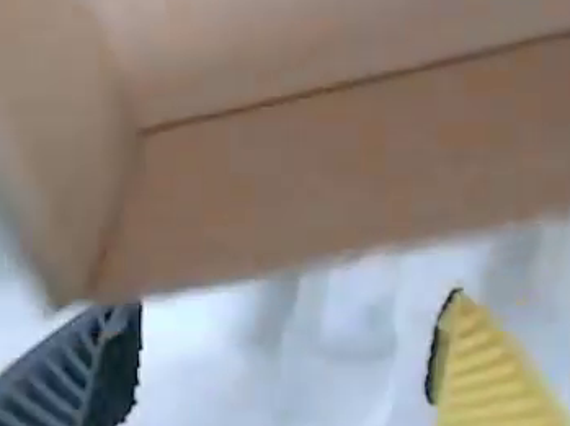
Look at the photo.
### what is distance of the spot at pixel (276,382) to the camera
A. 6 inches B. 1 inch C. 2 inches D. 4 inches
A

### Estimate depth: the spot at pixel (325,413).
A. 3 inches B. 7 inches
B

### Distance of the spot at pixel (147,98) from the lens?
A. 5 inches B. 3 inches
A

### Distance between the spot at pixel (147,98) and the spot at pixel (325,413) please
A. 6 inches B. 3 inches
B

### distance from camera to the spot at pixel (136,98)?
A. 8 inches B. 5 inches C. 4 inches D. 2 inches
B

